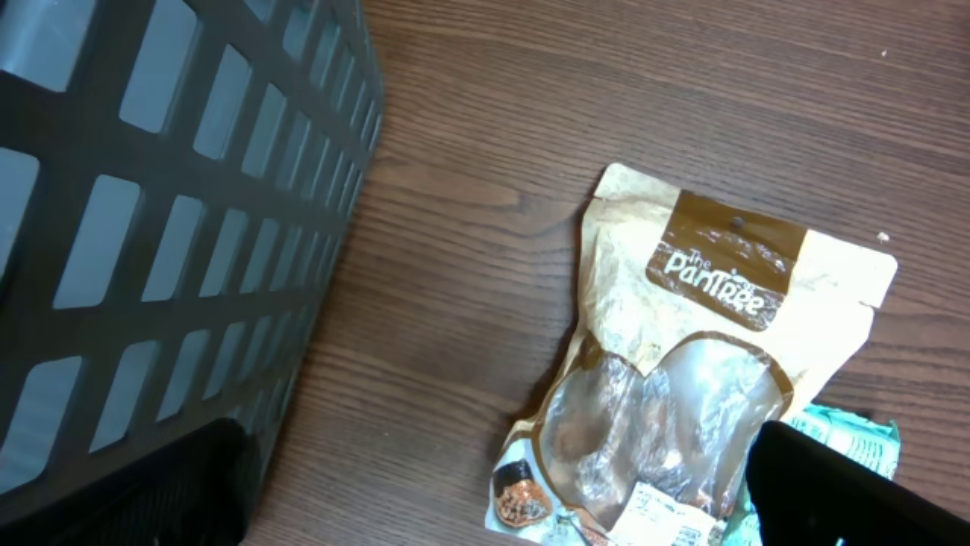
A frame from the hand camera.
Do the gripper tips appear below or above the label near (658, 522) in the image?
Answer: Above
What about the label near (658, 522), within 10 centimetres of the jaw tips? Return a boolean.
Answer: False
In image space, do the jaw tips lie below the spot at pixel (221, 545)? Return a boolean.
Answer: False
